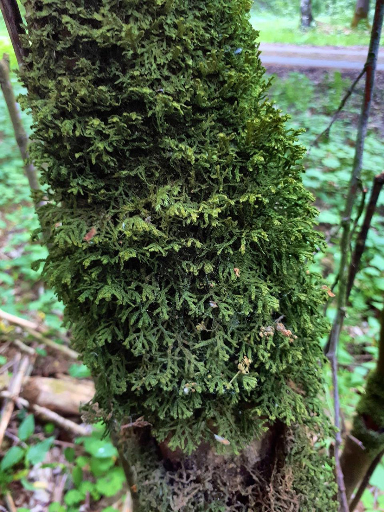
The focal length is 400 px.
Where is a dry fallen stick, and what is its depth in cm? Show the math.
Location: (53, 344)
Edge pixels: (25, 329), (77, 357)
Apparent size = sqrt((77 - 25)^2 + (357 - 329)^2) = 59 px
Physical size ≈ 10.7 cm
Depth = focal length * physical size / apparent size = 400 * 10.7 / 59 = 72.5 cm
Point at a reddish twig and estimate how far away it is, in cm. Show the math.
Location: (340, 108)
Edge pixels: (308, 152), (365, 63)
Apparent size = sqrt((365 - 308)^2 + (152 - 63)^2) = 106 px
Physical size ≈ 11.0 cm
Depth = focal length * physical size / apparent size = 400 * 11.0 / 106 = 41.5 cm
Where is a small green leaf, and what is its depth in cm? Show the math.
Location: (100, 448)
Edge pixels: (84, 443), (117, 453)
Apparent size = sqrt((117 - 84)^2 + (453 - 443)^2) = 34 px
Physical size ≈ 5.1 cm
Depth = focal length * physical size / apparent size = 400 * 5.1 / 34 = 60.0 cm
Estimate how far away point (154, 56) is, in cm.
28.4
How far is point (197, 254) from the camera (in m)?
0.302
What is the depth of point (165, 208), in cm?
29.2
